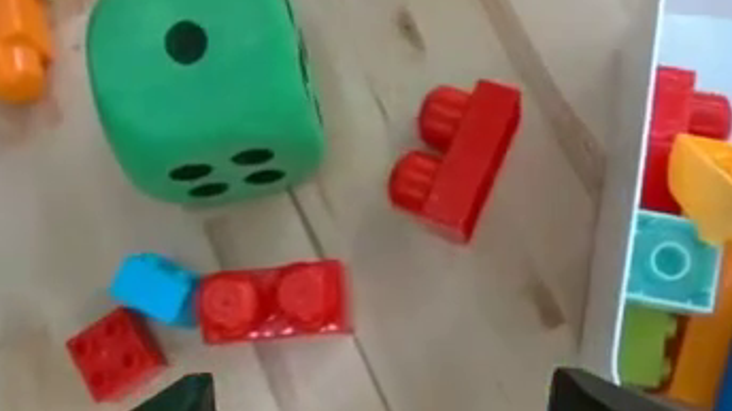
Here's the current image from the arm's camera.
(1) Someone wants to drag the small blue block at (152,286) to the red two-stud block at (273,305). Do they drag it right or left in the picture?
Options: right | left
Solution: right
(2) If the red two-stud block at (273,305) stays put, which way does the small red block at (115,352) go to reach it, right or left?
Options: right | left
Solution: right
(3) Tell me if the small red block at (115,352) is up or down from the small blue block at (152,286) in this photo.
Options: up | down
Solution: down
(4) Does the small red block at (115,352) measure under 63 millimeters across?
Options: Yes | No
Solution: Yes
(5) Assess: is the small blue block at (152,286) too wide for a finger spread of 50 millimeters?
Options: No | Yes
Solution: No
